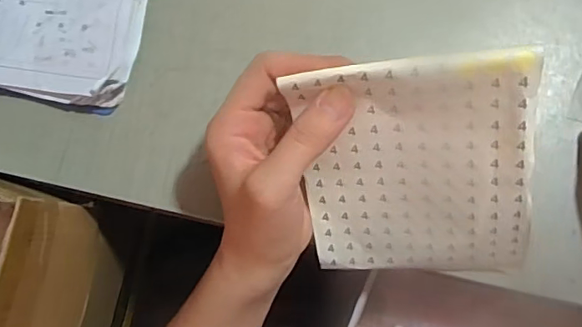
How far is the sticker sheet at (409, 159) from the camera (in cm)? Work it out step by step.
Edge pixels: (276, 86), (539, 86)
True size ≈ 14.8 cm
Apparent size = 539 - 276 = 263 px
Focal length ≈ 530 px
Distance = focal length · true size / apparent size = 530 · 14.8 / 263 = 29.8 cm
